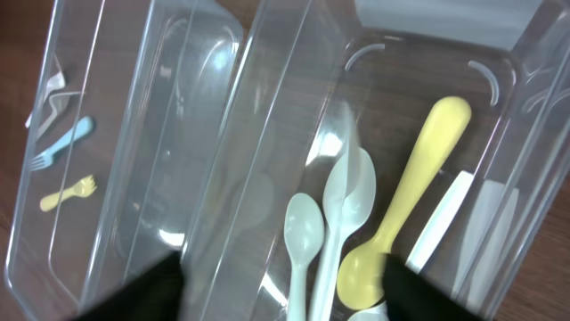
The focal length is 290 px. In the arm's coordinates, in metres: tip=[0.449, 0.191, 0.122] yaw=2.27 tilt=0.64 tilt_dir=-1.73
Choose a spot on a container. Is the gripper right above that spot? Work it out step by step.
Container: at (215, 81)
Where the gripper would land: (361, 214)
Offset right in the image ≈ -0.142 m
Offset up in the image ≈ 0.118 m
Image right, in the arm's axes = (cos(yaw), sin(yaw)) = (cos(2.27), sin(2.27)) = (-0.644, 0.765)
Image up, in the arm's axes = (-sin(yaw), cos(yaw)) = (-0.765, -0.644)
Move = offset right × image right + offset up × image up = -0.142 × (-0.644, 0.765) + 0.118 × (-0.765, -0.644) = (0.001, -0.185) m
New position = tip + move = (0.449, 0.191) + (0.001, -0.185) = (0.450, 0.006) m
Distance to move = √(0.001² + (-0.185)²) = 0.185 m
Lined up (within 0.02 m)? 0.185 ≥ 0.02, so no
